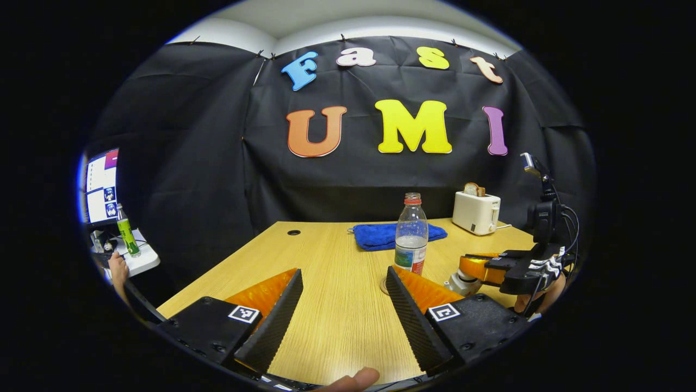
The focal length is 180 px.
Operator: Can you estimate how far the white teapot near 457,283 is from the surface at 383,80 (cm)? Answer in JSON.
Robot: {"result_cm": 92.1}
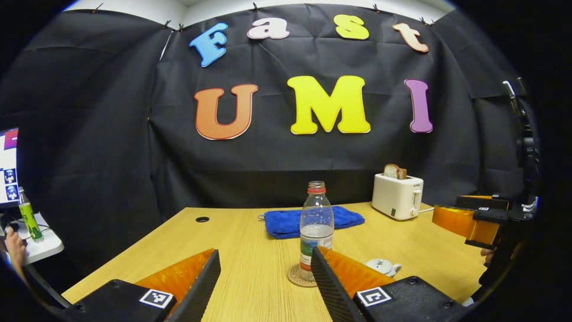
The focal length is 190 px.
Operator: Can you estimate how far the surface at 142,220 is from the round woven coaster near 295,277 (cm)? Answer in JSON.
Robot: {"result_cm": 71.6}
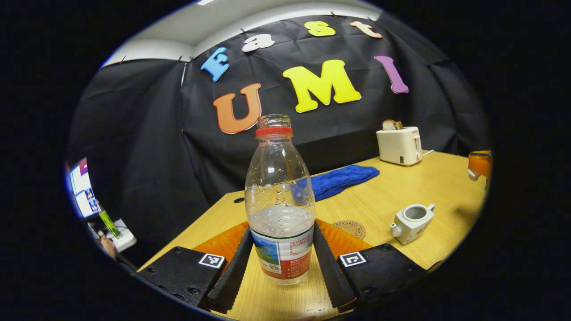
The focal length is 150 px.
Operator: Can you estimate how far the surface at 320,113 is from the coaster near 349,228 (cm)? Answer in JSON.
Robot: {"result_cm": 55.5}
